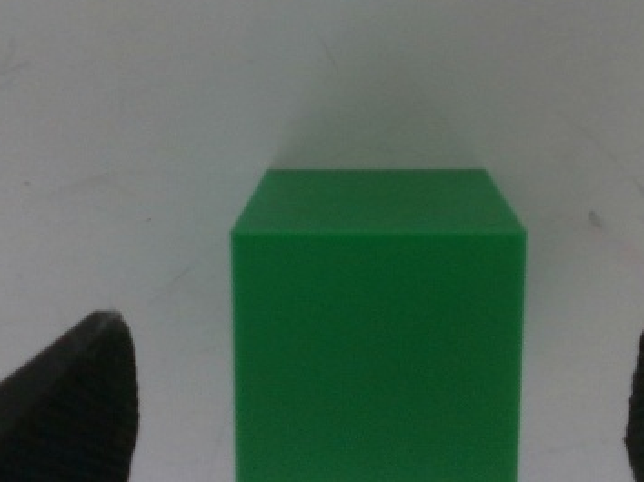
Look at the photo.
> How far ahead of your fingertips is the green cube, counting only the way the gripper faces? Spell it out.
two centimetres
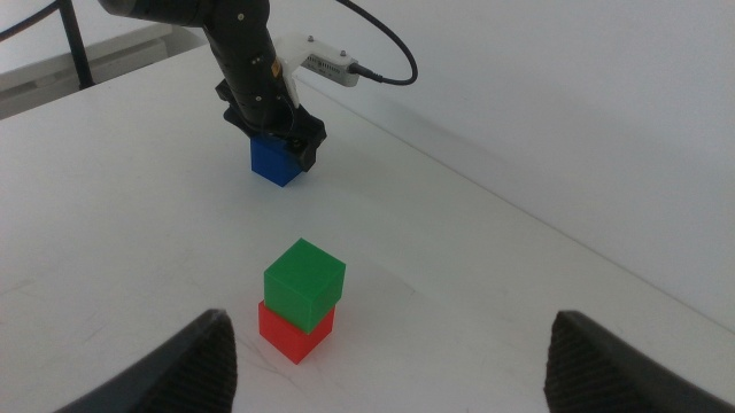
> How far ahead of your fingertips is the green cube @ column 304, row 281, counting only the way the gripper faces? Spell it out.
twenty-eight centimetres
